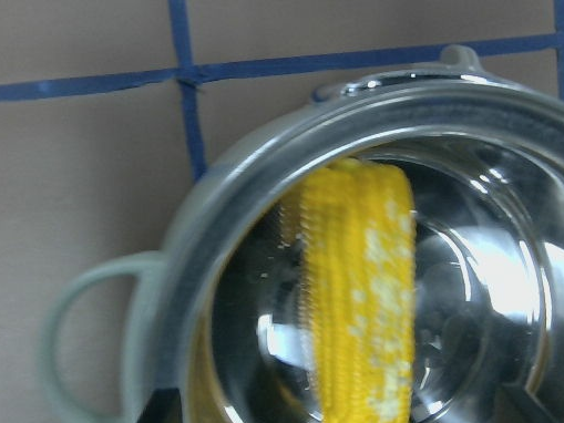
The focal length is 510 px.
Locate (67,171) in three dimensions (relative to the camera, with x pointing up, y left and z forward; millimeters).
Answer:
(23, 123, 297)

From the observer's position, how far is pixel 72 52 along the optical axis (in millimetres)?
291

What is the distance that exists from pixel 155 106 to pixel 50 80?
0.058 m

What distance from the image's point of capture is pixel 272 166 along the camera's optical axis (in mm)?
176

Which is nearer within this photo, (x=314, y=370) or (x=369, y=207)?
(x=369, y=207)

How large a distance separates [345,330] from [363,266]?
3.1 centimetres

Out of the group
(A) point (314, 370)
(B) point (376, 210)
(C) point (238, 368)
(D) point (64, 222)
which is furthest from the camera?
(D) point (64, 222)

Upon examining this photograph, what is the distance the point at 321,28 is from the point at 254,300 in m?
0.165

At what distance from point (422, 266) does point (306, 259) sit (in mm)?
83

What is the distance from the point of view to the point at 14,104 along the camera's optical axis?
0.290m

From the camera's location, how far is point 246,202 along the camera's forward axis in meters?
0.177

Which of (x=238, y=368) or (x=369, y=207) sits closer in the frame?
(x=369, y=207)

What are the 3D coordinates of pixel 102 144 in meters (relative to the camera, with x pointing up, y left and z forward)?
(0.039, 0.103, 0.298)

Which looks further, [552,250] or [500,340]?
[500,340]

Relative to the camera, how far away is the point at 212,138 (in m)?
0.306

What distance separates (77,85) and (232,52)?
0.090 m

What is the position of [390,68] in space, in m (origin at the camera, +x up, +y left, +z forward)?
(0.089, -0.067, 0.316)

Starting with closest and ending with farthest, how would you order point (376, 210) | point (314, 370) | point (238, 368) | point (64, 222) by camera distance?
point (376, 210), point (314, 370), point (238, 368), point (64, 222)

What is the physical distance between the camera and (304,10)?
0.305 m

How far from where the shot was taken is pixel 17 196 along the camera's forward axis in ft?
0.967

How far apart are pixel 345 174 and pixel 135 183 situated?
0.134 m

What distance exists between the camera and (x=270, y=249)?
0.273 metres

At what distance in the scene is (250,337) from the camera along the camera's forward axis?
278 millimetres
